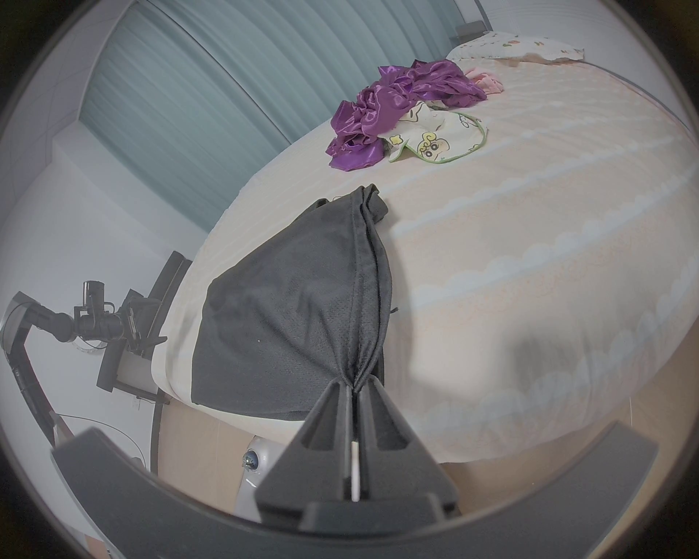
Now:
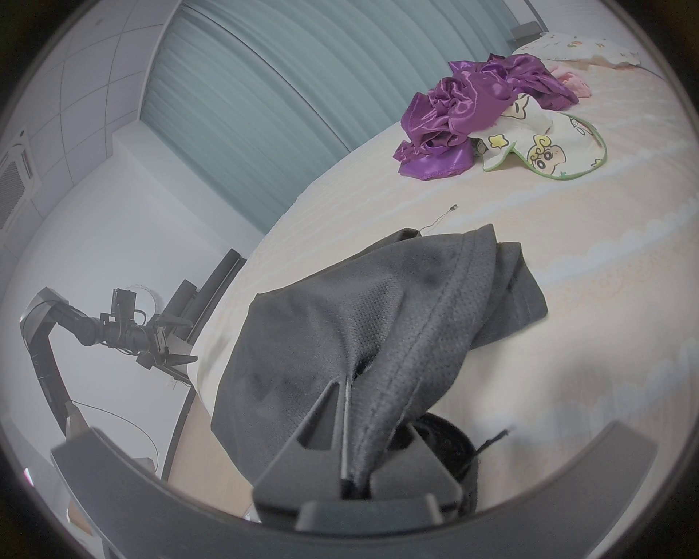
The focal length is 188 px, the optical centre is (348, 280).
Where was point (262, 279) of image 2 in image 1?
[216, 269]
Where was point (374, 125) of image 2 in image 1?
[314, 117]
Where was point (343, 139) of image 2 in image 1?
[284, 131]
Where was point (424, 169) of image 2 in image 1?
[347, 163]
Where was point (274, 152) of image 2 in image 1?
[215, 146]
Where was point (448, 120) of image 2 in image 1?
[361, 126]
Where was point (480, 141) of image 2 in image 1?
[385, 140]
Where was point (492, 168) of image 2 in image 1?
[393, 159]
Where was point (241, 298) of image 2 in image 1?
[197, 291]
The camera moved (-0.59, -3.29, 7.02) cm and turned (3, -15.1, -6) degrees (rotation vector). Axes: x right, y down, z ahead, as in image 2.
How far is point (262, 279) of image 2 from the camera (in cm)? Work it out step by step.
Same point in image 1: (216, 269)
Lens distortion: too large to triangulate
Depth by eye: about 45.1 cm
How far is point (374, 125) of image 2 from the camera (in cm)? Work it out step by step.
Same point in image 1: (314, 117)
Lens distortion: too large to triangulate
Depth by eye: about 118.0 cm
